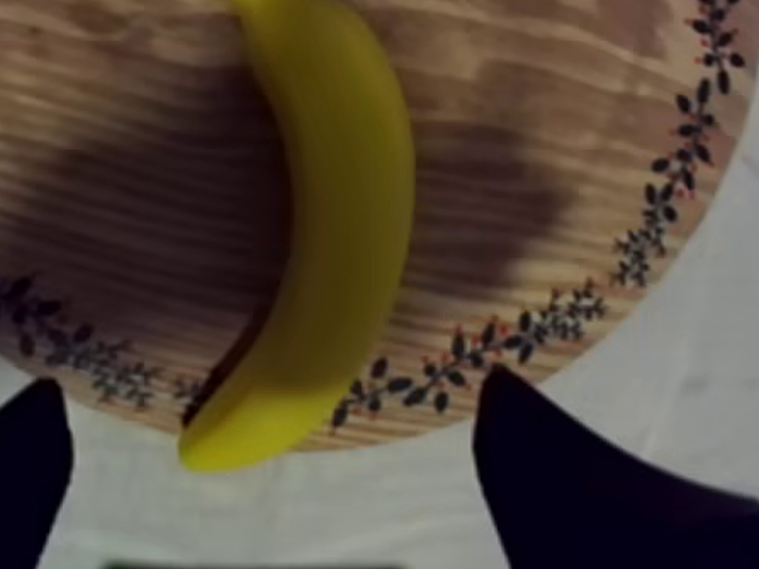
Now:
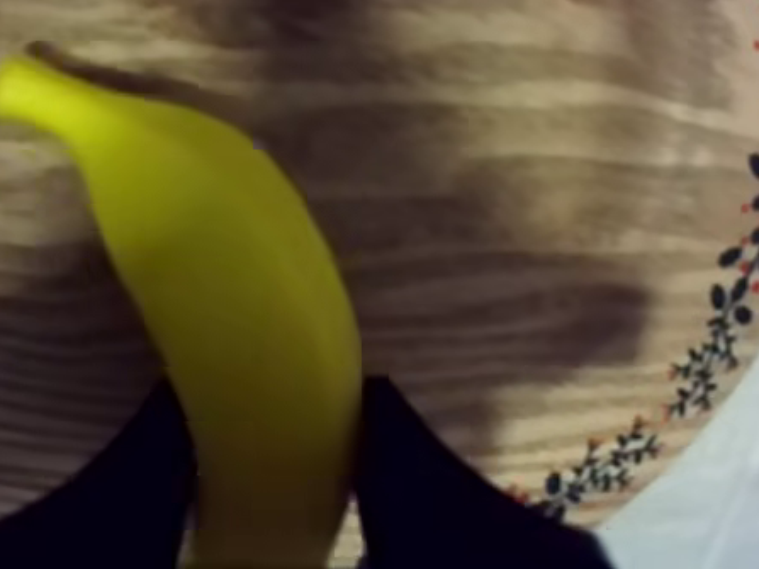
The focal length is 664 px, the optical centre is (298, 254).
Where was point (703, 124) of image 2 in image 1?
[644, 67]
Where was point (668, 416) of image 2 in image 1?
[612, 283]
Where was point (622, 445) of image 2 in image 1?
[577, 300]
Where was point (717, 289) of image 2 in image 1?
[650, 188]
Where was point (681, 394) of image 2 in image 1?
[622, 267]
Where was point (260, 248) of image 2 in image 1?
[372, 64]
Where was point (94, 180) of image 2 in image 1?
[267, 12]
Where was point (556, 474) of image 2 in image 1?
[527, 313]
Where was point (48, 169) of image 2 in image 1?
[218, 13]
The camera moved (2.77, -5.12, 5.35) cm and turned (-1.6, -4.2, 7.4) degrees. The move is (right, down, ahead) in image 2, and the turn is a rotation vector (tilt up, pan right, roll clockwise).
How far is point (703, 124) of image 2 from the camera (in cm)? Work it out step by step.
Same point in image 1: (644, 67)
Lens distortion: too large to triangulate
Estimated depth: about 12.0 cm
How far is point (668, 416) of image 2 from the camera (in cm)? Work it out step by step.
Same point in image 1: (612, 283)
Lens distortion: too large to triangulate
Estimated depth: about 14.3 cm
